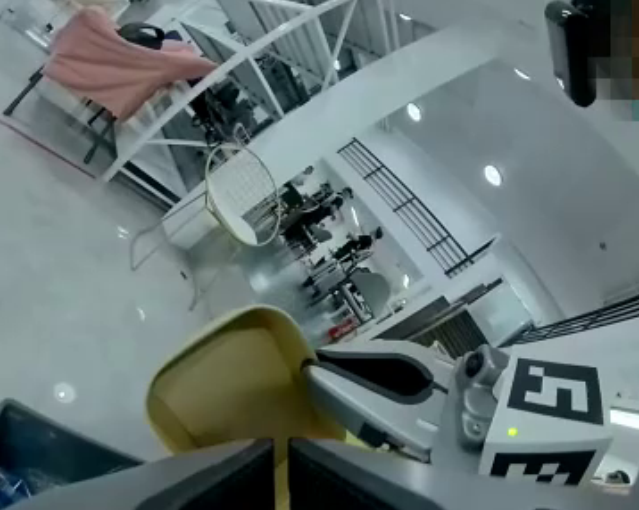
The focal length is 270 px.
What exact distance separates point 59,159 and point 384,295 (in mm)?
2534

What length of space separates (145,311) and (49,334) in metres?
0.449

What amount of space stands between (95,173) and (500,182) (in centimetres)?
767.9

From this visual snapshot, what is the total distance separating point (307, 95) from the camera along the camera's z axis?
23.367 ft

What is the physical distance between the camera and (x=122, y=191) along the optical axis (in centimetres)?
133.2

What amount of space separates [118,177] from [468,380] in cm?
188.0

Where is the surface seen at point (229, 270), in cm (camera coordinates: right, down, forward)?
(-51.4, 7.8, 149.0)

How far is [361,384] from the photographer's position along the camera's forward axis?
0.168 metres

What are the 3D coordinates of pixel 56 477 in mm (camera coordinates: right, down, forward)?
(-446, 365, 226)

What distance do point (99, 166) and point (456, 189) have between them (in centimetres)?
814.2

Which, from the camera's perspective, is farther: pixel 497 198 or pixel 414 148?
pixel 414 148

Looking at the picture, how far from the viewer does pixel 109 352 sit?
660 mm

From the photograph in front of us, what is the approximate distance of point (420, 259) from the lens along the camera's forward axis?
7.060m

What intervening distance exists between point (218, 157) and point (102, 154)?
29.18 inches

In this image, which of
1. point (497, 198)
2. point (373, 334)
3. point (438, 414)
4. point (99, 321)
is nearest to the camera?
point (438, 414)

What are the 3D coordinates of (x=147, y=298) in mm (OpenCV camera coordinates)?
(-736, 167, 1003)

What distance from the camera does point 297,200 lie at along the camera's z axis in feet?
13.637

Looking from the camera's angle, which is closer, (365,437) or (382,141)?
(365,437)

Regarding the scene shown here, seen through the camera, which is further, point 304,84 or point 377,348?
point 304,84

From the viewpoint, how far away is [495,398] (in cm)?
13.5

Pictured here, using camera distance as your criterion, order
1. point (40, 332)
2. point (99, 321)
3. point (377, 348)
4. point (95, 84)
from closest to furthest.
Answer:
point (377, 348)
point (40, 332)
point (99, 321)
point (95, 84)

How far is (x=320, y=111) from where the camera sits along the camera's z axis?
157.7cm

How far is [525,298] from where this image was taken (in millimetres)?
6390
